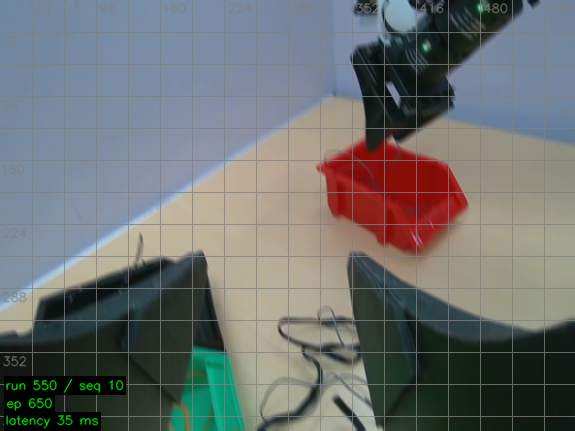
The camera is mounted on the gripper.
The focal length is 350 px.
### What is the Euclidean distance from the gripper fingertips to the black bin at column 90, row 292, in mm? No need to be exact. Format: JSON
{"value_mm": 336}

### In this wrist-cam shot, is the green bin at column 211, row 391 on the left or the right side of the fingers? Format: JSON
{"value": "left"}

